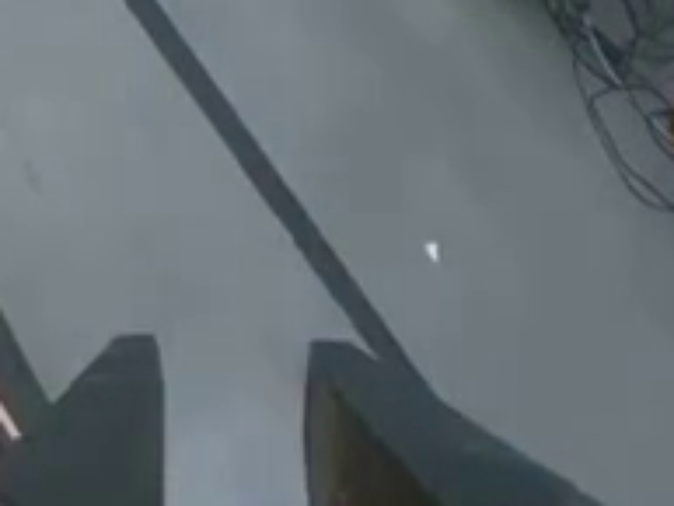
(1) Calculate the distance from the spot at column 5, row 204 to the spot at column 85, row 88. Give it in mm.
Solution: ~309 millimeters
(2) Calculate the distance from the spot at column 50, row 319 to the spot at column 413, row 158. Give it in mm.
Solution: ~1013 millimeters
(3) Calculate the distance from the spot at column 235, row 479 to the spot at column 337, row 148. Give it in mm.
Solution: ~777 millimeters
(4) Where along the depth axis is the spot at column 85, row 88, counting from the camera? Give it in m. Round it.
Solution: ~1.91 meters
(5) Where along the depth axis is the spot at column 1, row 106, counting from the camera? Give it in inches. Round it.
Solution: ~70 inches
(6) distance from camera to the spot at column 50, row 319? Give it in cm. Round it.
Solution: ~166 centimeters
